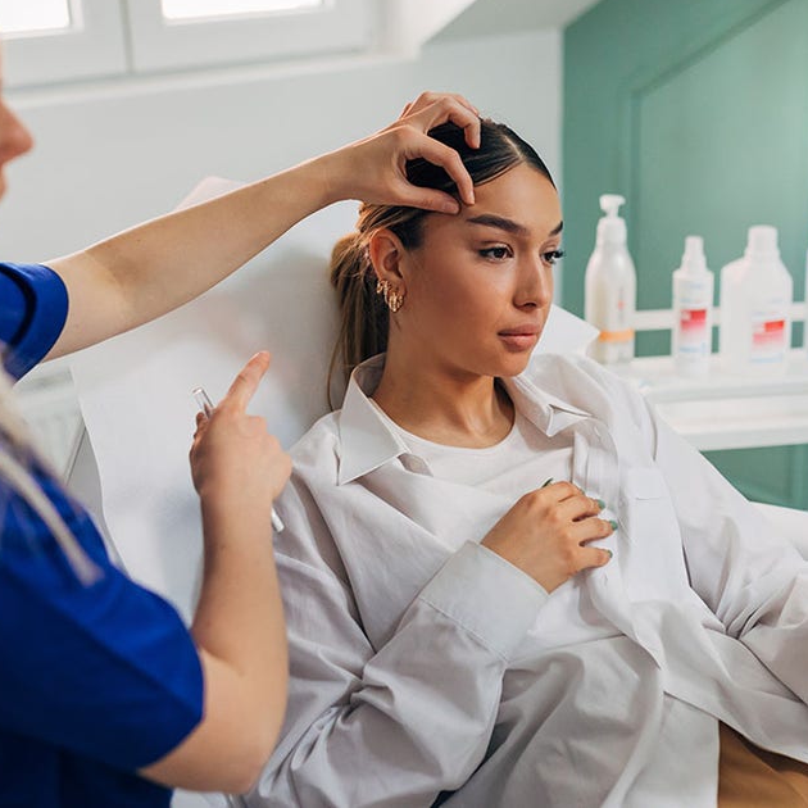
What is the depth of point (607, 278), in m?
1.892
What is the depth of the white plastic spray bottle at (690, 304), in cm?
185.1
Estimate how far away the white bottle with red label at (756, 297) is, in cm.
187.9
